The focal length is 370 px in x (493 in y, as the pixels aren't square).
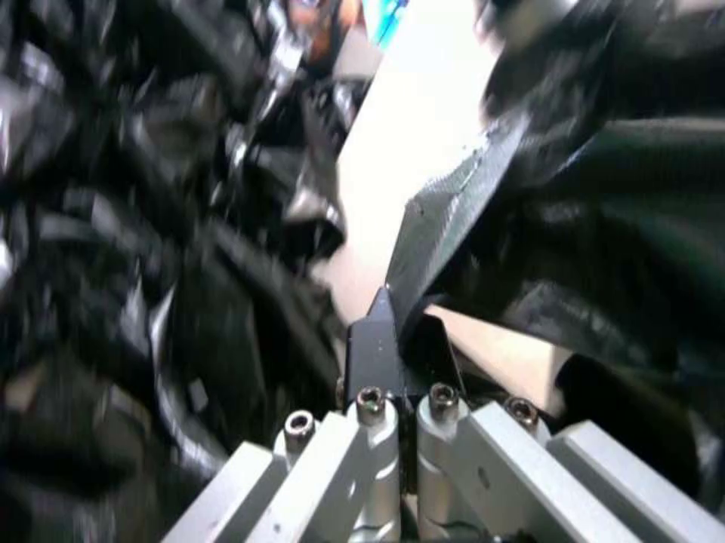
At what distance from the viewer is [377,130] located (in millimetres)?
685

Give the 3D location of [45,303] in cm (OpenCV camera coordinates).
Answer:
(-32.3, 2.1, 37.4)

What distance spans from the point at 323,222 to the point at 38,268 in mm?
394

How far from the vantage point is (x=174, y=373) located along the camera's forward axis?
402 mm

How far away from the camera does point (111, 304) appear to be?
39.8 centimetres

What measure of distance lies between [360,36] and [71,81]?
78.5cm

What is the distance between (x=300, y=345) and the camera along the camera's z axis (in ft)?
1.562

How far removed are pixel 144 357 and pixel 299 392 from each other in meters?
0.186

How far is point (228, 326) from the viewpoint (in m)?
0.397

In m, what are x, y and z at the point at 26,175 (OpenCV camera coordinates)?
(-0.361, -0.082, 0.395)

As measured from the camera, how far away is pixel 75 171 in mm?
436

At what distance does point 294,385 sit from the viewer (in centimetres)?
48.5

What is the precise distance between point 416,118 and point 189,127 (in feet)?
1.174

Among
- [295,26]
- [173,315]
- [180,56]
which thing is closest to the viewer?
[173,315]

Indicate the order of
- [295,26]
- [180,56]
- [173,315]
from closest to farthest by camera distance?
1. [173,315]
2. [180,56]
3. [295,26]

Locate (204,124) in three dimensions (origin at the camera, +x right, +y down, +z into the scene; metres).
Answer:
(-0.234, -0.170, 0.547)

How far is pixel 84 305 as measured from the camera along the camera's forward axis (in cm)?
38.9

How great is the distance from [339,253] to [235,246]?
11.87 inches

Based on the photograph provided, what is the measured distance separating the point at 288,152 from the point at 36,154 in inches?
12.57

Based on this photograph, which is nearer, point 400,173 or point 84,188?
point 84,188

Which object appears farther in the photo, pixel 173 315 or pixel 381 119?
pixel 381 119

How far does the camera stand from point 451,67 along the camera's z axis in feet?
1.956
